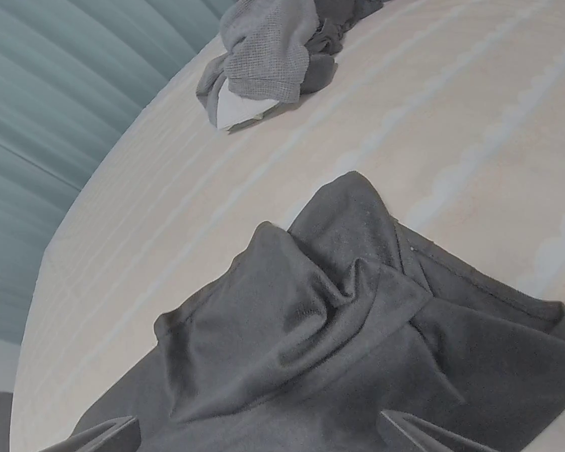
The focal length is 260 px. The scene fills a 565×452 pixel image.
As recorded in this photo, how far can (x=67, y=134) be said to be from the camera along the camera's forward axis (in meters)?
1.07

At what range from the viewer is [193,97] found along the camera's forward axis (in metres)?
0.60

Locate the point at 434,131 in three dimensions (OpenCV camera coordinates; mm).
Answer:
(117, -77, 191)

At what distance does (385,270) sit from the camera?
141mm

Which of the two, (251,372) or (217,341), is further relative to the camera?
(217,341)

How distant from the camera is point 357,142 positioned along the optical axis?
0.23 meters

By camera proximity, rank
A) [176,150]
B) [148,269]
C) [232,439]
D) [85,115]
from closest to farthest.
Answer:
[232,439] < [148,269] < [176,150] < [85,115]

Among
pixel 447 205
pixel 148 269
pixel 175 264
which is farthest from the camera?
pixel 148 269

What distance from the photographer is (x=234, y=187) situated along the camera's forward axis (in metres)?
0.28

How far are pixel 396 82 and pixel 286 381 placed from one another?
0.917 ft

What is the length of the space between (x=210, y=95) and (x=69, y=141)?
1216 mm

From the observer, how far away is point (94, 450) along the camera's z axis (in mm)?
43

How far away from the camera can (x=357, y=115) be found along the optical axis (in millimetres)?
244

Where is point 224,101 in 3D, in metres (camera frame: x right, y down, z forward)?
(-0.071, -0.166, 0.333)

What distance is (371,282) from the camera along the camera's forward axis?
140 millimetres

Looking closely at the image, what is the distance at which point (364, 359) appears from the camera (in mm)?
123

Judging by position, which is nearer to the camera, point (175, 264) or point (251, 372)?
point (251, 372)

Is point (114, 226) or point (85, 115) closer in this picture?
point (114, 226)

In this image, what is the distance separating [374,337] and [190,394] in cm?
13.2

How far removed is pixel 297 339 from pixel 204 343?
3.17 inches

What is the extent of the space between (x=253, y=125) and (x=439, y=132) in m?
0.22

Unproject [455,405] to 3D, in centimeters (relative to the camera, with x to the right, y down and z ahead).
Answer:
(8.4, 7.7, 9.1)

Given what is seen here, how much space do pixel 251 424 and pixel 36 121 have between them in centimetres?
158.6
